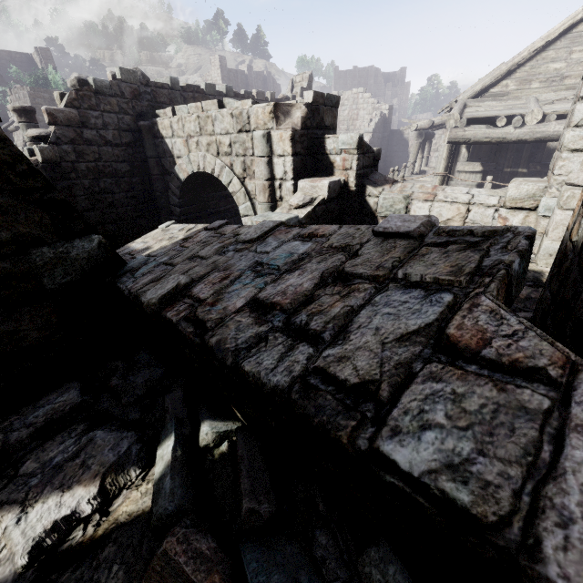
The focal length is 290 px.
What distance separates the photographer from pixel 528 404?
2.35 ft

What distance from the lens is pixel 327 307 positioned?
52.6 inches

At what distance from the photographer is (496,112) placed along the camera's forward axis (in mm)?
9578

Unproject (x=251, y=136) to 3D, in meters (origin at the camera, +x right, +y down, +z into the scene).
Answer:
(-0.91, -3.57, 6.69)

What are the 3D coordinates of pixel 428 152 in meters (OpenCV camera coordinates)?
(9.47, -9.60, 20.14)

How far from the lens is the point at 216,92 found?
1066 cm

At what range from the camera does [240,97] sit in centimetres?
1177

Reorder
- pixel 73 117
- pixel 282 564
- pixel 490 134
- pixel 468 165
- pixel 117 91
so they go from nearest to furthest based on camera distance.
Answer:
pixel 282 564
pixel 73 117
pixel 117 91
pixel 490 134
pixel 468 165

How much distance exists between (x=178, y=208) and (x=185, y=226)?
5.87 m

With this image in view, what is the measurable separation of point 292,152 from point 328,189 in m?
1.16

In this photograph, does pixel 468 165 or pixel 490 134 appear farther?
pixel 468 165

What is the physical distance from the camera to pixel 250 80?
3775 cm

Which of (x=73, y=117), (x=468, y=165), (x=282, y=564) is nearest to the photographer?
(x=282, y=564)

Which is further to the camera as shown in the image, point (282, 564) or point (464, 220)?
point (464, 220)

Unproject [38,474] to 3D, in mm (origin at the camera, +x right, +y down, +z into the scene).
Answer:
(-1787, 1291, 2061)

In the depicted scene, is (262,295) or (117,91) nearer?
(262,295)

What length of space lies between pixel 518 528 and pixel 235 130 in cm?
784

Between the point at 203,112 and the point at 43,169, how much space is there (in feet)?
13.6

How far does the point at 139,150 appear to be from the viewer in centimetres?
895

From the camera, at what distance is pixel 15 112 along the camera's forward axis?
8641 millimetres

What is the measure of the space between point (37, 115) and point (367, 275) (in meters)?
29.8

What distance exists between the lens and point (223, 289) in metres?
1.89

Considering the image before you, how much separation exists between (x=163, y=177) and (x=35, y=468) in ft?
29.2
